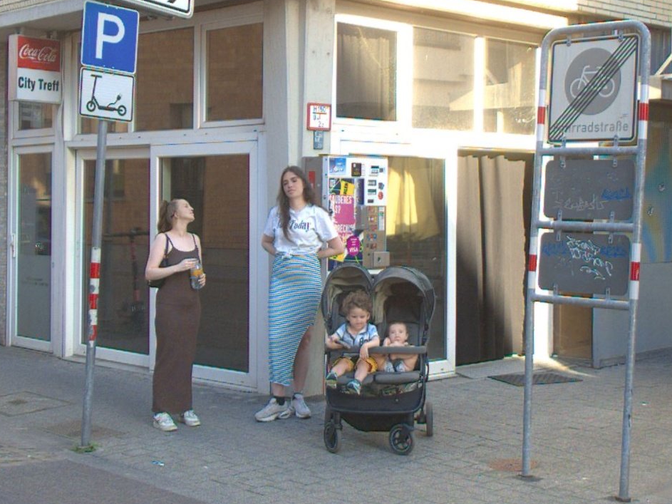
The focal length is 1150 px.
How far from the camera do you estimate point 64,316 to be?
444 inches

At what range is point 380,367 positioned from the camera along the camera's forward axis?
7.52m

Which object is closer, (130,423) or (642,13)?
(130,423)

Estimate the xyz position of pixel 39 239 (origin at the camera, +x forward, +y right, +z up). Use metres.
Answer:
(12.99, -3.36, 0.13)

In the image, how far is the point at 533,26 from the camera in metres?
10.7

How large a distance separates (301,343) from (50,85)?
4.23 metres

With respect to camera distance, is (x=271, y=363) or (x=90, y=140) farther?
(x=90, y=140)

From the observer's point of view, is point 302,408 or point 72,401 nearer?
point 302,408

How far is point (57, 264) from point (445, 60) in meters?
18.4

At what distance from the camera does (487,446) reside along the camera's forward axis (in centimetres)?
766

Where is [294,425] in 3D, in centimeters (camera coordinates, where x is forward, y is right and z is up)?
(848, -30, -120)

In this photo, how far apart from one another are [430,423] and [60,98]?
5.27 metres

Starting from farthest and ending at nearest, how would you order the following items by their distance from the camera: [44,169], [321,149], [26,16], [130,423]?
[44,169] → [26,16] → [321,149] → [130,423]

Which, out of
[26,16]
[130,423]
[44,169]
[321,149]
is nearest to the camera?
[130,423]

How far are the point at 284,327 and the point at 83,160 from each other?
379 cm

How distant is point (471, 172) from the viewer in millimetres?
10681

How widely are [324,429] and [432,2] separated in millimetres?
3518

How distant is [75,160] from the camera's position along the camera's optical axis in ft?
36.8

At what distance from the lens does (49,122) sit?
13177mm

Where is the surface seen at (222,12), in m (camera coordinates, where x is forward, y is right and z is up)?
(9.65, -0.96, 1.93)

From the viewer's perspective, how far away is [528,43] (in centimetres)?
1109

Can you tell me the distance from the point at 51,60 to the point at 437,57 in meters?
18.1

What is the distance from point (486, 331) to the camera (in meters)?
10.8
